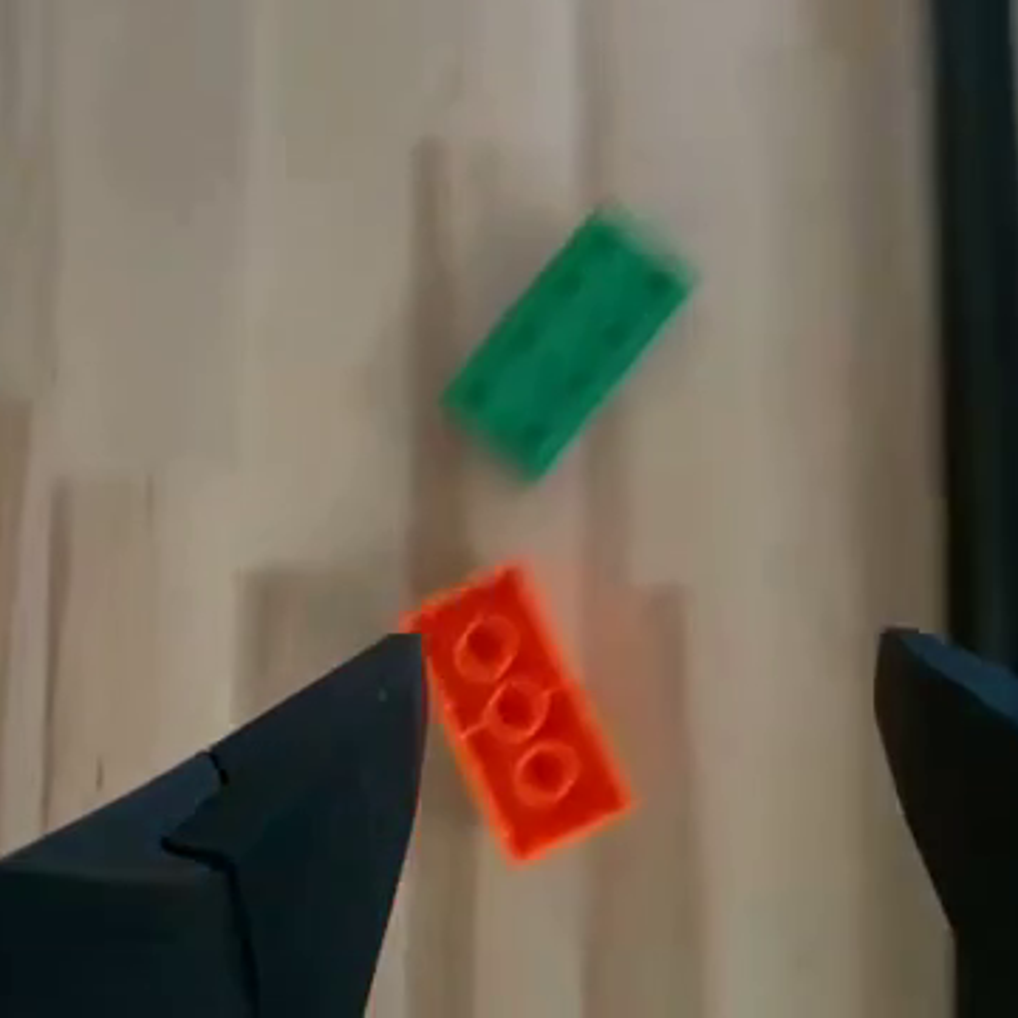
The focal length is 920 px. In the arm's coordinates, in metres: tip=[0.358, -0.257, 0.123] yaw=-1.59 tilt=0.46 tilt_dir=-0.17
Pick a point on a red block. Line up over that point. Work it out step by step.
Red block: at (521, 716)
Spot straight below the gripper: (575, 634)
Error right in the picture ≈ -0.015 m
Error up in the picture ≈ -0.018 m
Picture right, in the arm's axes = (cos(yaw), sin(yaw)) = (cos(-1.59), sin(-1.59)) = (-0.019, -1.000)
Picture up, in the arm's axes = (-sin(yaw), cos(yaw)) = (1.000, -0.019)
Move = error right × picture right + error up × picture up = -0.015 × (-0.019, -1.000) + (-0.018) × (1.000, -0.019) = (-0.018, 0.015) m
New position = tip + move = (0.358, -0.257) + (-0.018, 0.015) = (0.340, -0.242) m
Distance to move = √((-0.018)² + 0.015²) = 0.023 m
Lined up to begin with (within 0.02 m)? 0.023 ≥ 0.02, so no
